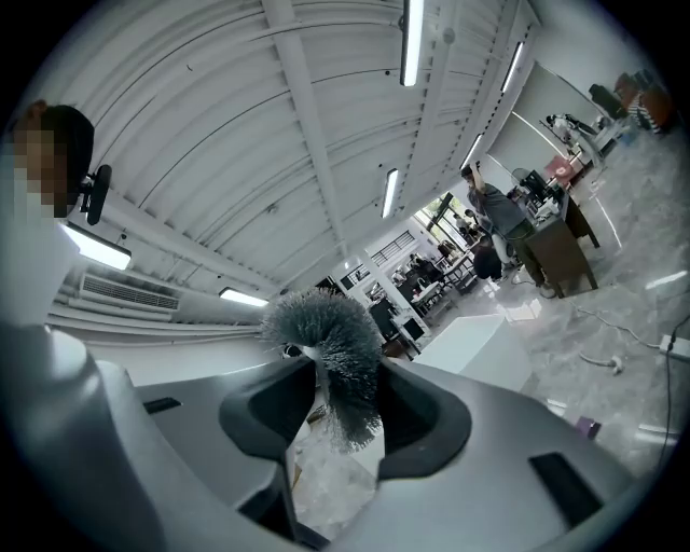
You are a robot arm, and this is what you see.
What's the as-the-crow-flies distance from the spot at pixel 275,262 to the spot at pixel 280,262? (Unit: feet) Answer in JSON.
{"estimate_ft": 0.4}
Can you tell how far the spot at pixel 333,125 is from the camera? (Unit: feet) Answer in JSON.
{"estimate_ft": 4.6}
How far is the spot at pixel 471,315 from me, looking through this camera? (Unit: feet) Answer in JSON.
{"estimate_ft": 8.0}
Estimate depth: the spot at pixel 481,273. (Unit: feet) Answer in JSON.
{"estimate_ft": 8.9}
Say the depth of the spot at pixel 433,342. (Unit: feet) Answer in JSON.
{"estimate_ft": 4.9}
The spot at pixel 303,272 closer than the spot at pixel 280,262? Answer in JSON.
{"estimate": false}
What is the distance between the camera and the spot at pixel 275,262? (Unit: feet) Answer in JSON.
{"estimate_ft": 8.9}
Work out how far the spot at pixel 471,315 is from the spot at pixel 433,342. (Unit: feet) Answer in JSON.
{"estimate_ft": 5.4}
